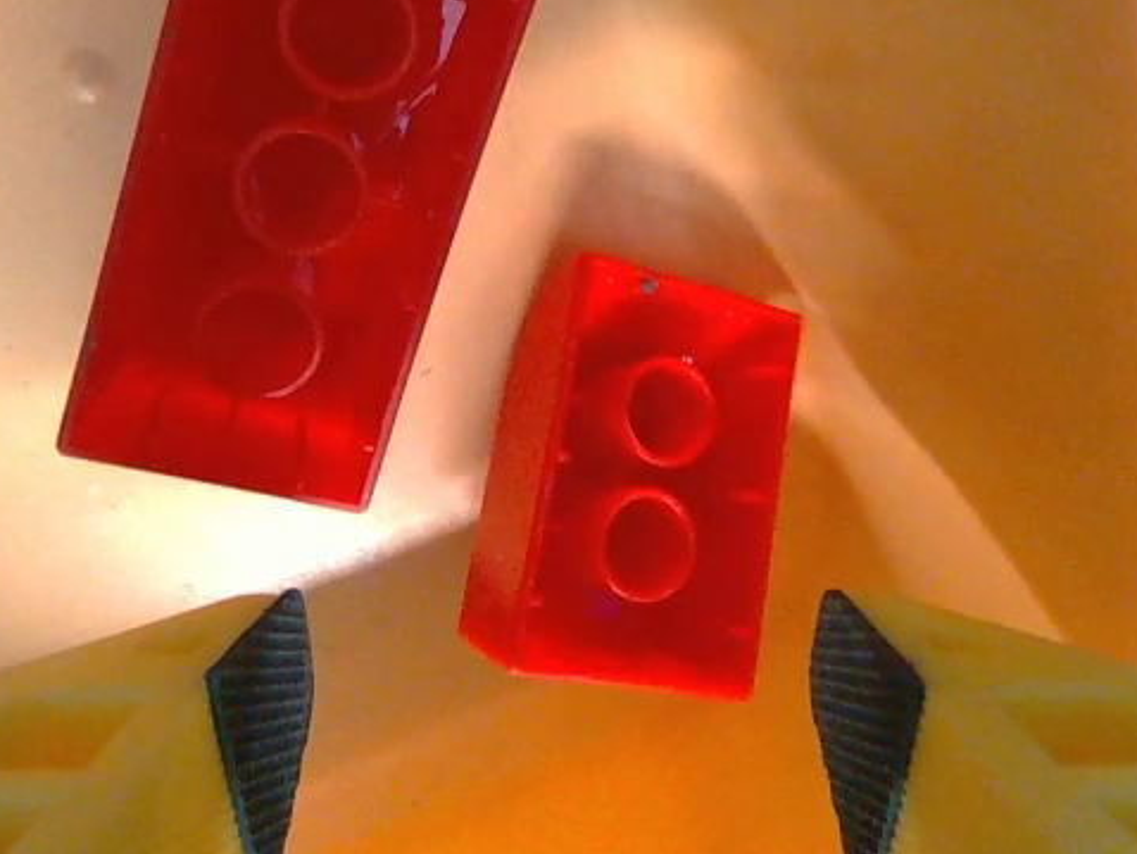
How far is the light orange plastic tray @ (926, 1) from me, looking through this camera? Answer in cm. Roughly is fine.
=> 8 cm.
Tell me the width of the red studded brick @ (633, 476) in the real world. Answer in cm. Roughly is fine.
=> Probably around 4 cm.
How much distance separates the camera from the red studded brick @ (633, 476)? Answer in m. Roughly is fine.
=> The red studded brick @ (633, 476) sits about 0.11 m away.
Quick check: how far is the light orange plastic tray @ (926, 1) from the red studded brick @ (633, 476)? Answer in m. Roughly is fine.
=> About 0.06 m, straight-line.
